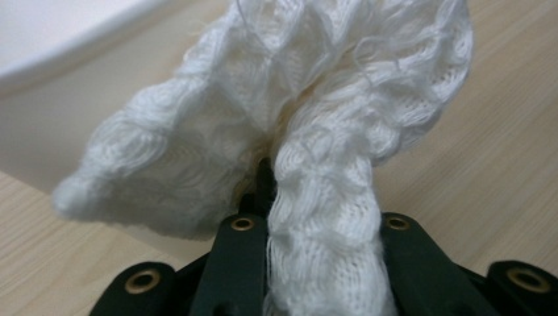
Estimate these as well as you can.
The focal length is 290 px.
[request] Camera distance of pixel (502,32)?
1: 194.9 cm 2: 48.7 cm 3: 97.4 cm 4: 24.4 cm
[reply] 4
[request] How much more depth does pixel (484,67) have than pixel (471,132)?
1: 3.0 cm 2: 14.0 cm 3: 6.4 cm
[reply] 1
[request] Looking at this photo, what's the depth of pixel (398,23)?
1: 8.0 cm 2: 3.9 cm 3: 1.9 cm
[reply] 1
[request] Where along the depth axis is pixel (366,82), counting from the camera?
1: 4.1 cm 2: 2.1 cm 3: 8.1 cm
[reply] 3
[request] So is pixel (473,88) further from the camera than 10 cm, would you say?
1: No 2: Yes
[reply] 2
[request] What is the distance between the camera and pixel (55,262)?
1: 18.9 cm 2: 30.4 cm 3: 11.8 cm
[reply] 1
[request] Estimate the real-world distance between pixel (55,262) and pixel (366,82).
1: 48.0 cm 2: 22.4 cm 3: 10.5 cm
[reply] 2
